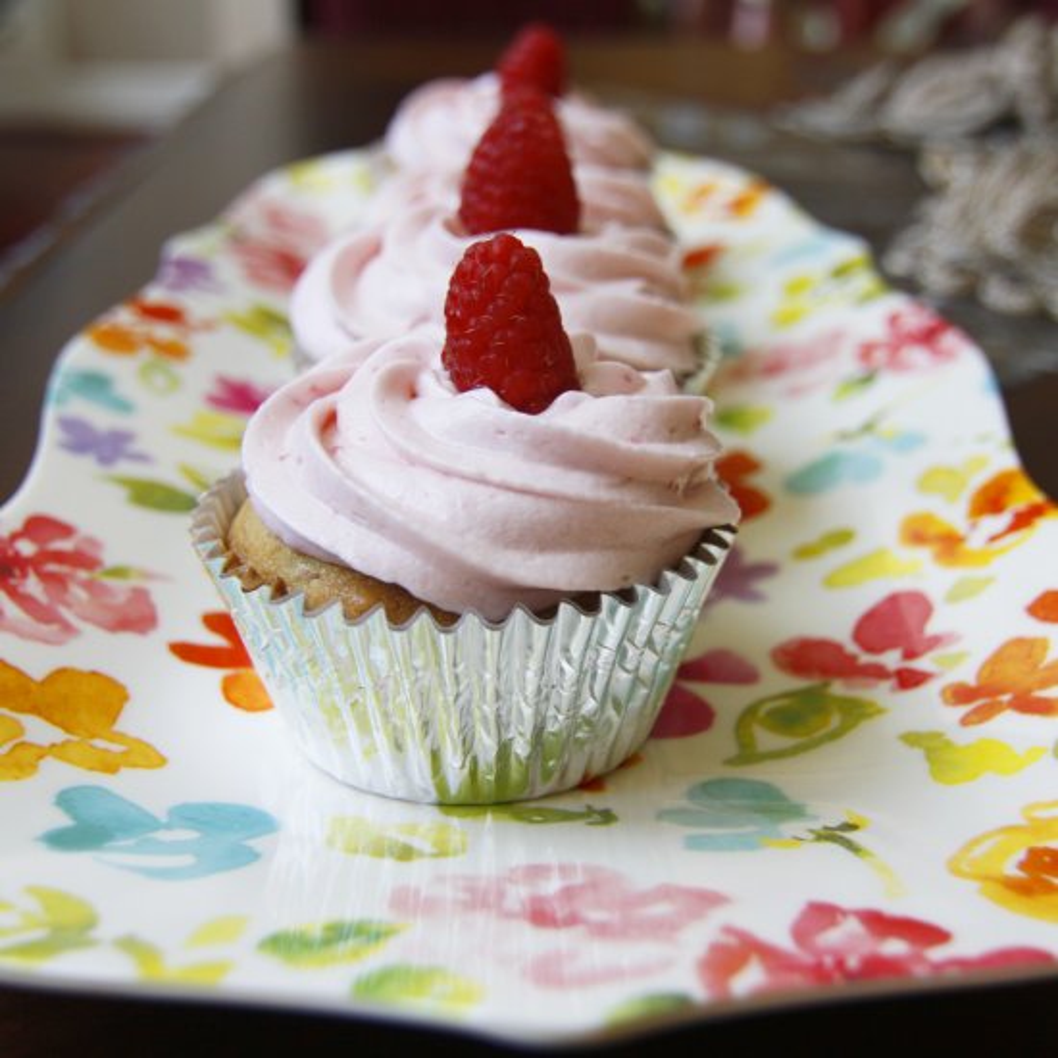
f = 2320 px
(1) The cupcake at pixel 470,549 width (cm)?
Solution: 6.4 centimeters
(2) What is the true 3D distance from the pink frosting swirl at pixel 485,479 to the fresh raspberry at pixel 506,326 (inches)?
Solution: 0.9 inches
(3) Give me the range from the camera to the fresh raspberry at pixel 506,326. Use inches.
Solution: 11.7 inches
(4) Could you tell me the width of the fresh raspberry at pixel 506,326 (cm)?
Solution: 1.5 centimeters
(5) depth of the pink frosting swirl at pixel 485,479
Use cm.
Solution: 28.9 centimeters
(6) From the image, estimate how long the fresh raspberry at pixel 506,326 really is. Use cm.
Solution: 2.3 centimeters
